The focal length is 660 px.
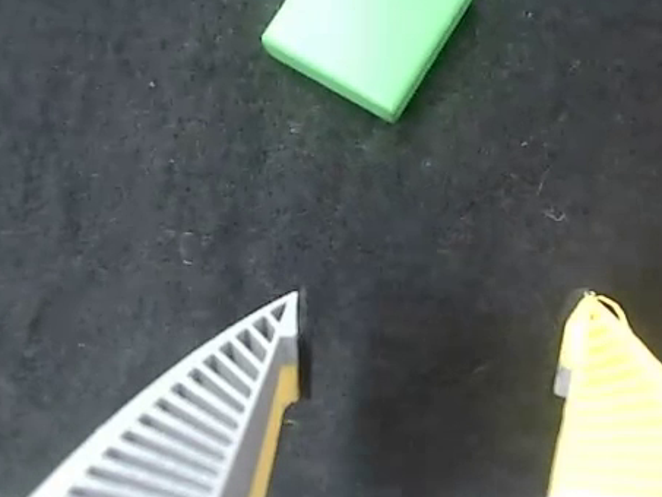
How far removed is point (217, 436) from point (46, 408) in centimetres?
8.0

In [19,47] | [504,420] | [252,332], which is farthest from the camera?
[19,47]

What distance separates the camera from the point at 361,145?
0.495 feet

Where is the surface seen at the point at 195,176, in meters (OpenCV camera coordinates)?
(-0.032, -0.017, 0.156)

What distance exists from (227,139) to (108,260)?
40 millimetres

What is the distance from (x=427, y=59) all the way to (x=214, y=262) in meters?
0.07

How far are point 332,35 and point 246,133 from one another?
0.099 feet

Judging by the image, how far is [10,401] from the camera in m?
0.16

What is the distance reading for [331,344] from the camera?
0.483ft

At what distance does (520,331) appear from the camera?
142 mm

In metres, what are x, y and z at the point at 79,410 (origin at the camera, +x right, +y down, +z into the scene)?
(-0.057, 0.036, 0.154)

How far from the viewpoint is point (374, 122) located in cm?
15.1

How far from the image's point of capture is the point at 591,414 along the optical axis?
9.8 centimetres

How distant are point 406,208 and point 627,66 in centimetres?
5.8

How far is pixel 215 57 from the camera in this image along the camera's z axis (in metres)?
0.16

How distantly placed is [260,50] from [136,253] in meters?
0.06

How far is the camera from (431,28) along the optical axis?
14.5cm

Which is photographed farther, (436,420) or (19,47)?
(19,47)

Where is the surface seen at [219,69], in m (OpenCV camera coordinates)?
(-0.027, -0.043, 0.158)

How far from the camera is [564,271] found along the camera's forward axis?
5.57 inches

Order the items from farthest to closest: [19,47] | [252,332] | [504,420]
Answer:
[19,47] > [504,420] > [252,332]

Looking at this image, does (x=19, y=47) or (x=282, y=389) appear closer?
(x=282, y=389)

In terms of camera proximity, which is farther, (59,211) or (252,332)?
(59,211)
